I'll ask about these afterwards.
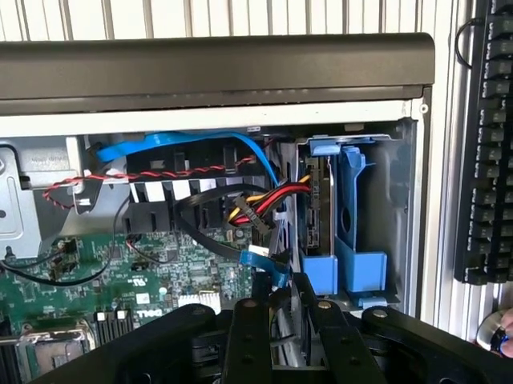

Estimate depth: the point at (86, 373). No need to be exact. approx. 7 centimetres
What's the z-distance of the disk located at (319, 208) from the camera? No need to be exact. approx. 20 centimetres
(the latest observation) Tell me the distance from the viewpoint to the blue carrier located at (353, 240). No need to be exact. approx. 23 centimetres
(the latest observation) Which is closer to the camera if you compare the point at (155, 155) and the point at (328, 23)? the point at (155, 155)
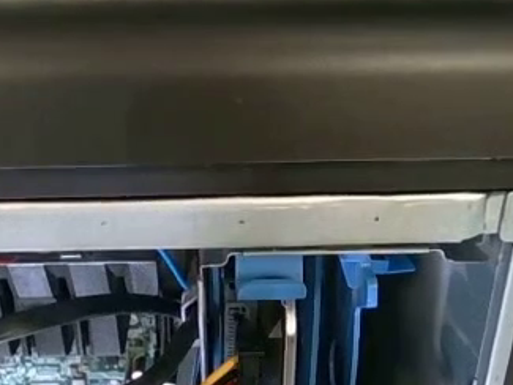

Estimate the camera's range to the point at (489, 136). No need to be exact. approx. 13 centimetres
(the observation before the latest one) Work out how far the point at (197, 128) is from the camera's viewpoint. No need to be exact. approx. 17 centimetres
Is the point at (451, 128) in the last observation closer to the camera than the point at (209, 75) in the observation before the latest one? yes
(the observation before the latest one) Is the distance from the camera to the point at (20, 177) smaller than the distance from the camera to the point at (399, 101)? no
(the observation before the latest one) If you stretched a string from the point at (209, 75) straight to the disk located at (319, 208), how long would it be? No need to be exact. approx. 10 centimetres
